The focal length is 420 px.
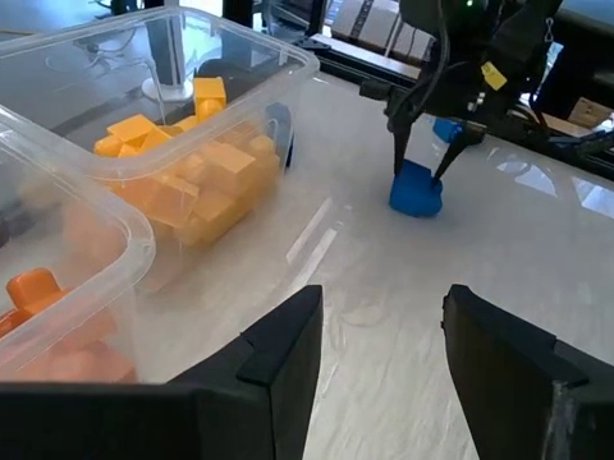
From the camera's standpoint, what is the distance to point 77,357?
228 mm

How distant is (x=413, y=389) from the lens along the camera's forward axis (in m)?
0.33

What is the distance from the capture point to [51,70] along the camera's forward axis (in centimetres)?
35.5

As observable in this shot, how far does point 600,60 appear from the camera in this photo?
83.3 centimetres

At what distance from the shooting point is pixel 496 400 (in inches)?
2.82

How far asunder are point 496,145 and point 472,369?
2.119 feet

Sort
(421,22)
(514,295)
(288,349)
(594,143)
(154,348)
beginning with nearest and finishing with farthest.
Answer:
(288,349), (154,348), (421,22), (514,295), (594,143)

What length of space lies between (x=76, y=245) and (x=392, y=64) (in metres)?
0.67

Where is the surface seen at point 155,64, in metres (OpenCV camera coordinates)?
(-0.160, -0.176, 0.450)

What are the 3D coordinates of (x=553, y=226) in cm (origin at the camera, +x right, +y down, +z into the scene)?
(31.7, -0.4, 51.2)

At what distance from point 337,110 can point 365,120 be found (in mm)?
47

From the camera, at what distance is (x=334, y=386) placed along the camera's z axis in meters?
0.33

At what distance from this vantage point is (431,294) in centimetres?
40.6

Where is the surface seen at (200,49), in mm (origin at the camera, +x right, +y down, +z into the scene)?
(-116, -198, 462)

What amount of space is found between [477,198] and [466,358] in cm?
49.3

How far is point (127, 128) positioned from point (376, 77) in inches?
18.83

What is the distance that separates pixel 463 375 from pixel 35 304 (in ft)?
0.96

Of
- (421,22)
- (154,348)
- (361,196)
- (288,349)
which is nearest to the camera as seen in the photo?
(288,349)

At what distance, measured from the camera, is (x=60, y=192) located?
0.799 ft

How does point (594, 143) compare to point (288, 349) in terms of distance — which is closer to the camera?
point (288, 349)

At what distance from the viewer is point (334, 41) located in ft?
2.70

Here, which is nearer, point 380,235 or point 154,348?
point 154,348

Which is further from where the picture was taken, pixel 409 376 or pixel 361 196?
pixel 361 196
